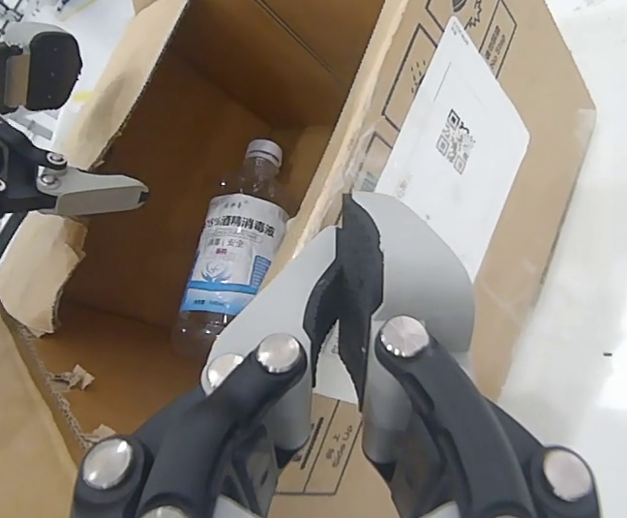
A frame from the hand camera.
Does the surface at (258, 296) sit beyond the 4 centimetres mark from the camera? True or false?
True

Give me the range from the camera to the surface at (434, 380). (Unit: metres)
About 0.078 metres

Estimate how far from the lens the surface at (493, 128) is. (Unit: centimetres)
About 17.3 centimetres

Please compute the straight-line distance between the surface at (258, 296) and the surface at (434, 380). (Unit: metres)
About 0.043 metres

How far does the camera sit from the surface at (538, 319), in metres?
About 0.227 metres

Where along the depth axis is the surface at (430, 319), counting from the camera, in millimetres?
About 92 millimetres

